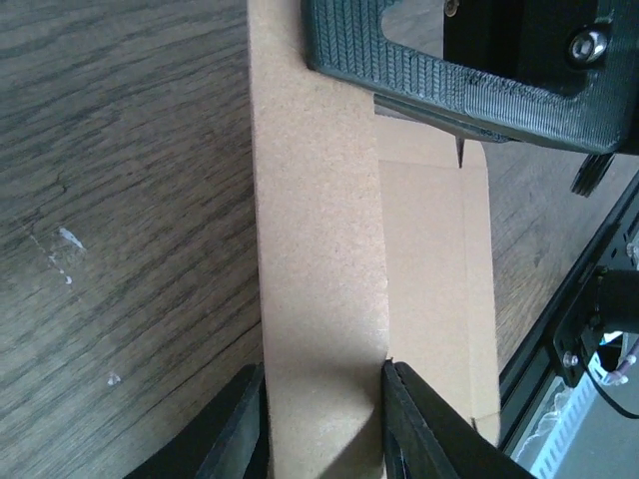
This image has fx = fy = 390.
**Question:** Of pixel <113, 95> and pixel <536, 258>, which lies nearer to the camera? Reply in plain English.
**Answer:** Pixel <113, 95>.

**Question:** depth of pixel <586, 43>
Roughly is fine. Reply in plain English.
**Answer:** That's 9 cm.

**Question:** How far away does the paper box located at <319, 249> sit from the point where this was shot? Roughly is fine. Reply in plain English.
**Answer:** Around 9 cm.

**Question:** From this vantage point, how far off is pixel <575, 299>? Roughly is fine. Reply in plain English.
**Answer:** I'd say 38 cm.

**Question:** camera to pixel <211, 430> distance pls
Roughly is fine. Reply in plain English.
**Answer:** Somewhere near 6 cm.

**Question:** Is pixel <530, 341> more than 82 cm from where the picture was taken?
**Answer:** no

